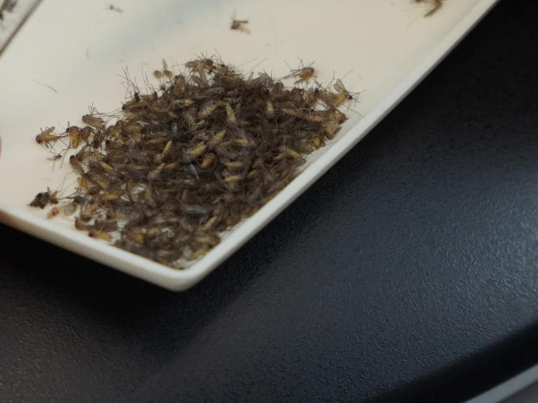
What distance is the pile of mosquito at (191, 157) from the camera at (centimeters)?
about 17.5 cm
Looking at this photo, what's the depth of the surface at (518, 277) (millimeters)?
about 184 mm
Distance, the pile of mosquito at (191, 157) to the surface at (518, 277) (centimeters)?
about 5.2 cm
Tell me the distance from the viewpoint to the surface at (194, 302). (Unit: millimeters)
about 179 mm
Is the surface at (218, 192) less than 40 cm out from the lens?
yes
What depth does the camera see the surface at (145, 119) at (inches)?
about 7.2 in
